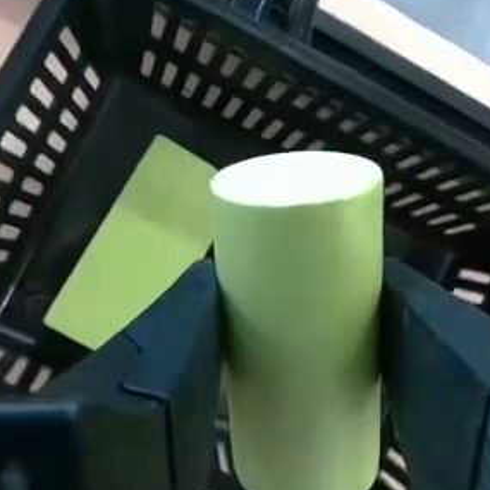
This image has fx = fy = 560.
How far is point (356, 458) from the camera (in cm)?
9.5
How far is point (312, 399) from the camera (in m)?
0.09
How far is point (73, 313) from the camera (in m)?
0.15
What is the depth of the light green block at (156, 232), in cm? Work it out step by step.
Physical size: about 6.1 cm
Endpoints: (87, 346), (201, 160)
Size in pixels = sqrt((201 - 87)^2 + (346 - 160)^2) = 218 px
Distance from the camera = focal length * physical size / size in pixels = 560 * 6.1 / 218 = 15.7 cm
